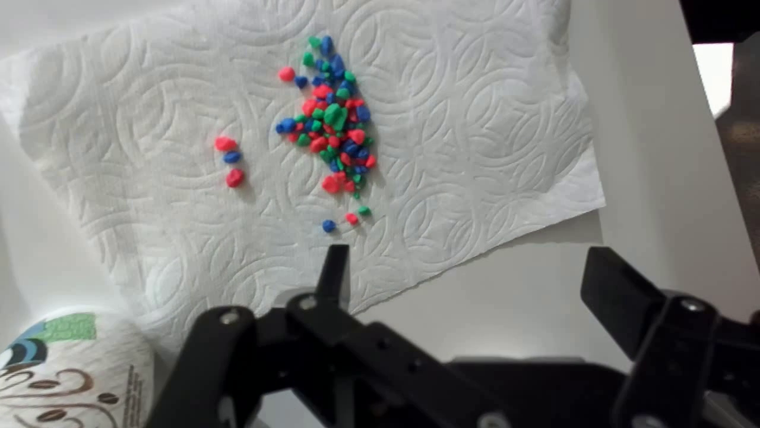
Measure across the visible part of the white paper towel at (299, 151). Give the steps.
Actual size ≈ 28.9 cm
Endpoints: (64, 204), (582, 89)
Size in the image = √((582 − 64)² + (204 − 89)²) = 531 px
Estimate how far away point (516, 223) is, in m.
0.288
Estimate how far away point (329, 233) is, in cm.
24.7
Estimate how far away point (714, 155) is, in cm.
33.2
